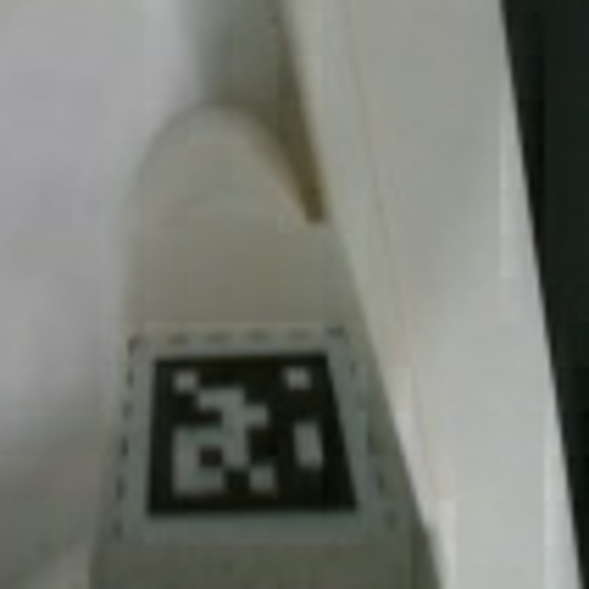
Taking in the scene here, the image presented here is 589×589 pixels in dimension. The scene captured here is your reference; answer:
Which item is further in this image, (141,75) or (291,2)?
(141,75)

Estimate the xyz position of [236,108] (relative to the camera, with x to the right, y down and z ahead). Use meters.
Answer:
(-0.010, -0.018, 0.147)

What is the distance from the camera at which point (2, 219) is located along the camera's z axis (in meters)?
0.14

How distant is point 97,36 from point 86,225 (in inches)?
0.74

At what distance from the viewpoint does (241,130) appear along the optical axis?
0.14 m

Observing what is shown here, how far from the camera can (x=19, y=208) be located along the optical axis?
145 millimetres

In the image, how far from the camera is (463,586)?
14.5 centimetres

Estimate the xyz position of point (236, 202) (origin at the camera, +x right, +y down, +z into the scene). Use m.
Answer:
(-0.009, -0.008, 0.129)

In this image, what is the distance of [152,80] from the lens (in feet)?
0.47

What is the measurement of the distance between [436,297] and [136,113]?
52 mm

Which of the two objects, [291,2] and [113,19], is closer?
[291,2]

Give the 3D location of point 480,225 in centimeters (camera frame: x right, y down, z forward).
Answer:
(2.7, -0.6, 13.1)

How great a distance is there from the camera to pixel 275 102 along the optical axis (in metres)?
0.15

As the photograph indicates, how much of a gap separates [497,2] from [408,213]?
0.02 metres

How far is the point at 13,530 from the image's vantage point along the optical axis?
0.16 meters

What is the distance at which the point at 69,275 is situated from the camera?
149 millimetres

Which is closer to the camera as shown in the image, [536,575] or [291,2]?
[291,2]

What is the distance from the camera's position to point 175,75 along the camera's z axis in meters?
0.14

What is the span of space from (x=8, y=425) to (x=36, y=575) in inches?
0.68

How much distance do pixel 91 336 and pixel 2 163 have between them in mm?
23
